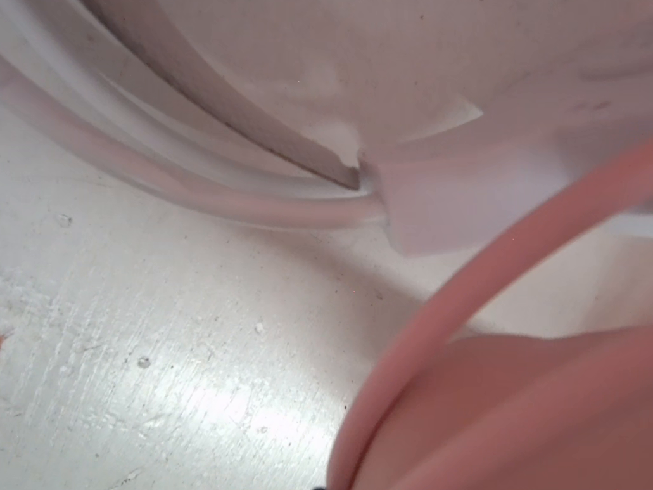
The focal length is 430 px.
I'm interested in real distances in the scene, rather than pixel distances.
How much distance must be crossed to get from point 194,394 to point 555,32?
0.529ft

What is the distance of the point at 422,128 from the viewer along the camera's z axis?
0.14 metres

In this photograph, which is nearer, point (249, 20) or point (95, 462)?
point (249, 20)

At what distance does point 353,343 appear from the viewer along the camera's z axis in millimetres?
150

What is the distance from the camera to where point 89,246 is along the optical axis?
123mm

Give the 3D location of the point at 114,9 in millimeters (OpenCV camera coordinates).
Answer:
(-52, -54, 111)

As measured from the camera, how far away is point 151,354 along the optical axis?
0.14 metres

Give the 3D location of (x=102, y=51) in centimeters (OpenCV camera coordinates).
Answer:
(-5.7, -4.5, 11.3)

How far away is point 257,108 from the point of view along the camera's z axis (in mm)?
124

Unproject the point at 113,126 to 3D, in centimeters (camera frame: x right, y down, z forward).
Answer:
(-5.6, -2.9, 11.7)

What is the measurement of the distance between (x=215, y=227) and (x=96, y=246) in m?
0.03

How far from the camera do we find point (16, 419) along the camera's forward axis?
0.13m

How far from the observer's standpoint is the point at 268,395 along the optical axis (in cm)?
14.8

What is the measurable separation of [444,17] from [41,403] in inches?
6.47

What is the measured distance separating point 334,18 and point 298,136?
0.102ft

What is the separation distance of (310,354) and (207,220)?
5.5cm

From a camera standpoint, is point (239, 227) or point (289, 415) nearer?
point (239, 227)

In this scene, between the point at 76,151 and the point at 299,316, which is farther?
the point at 299,316

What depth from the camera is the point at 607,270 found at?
6.59 inches

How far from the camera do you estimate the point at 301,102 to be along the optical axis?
4.97 inches

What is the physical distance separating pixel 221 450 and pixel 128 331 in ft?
0.17
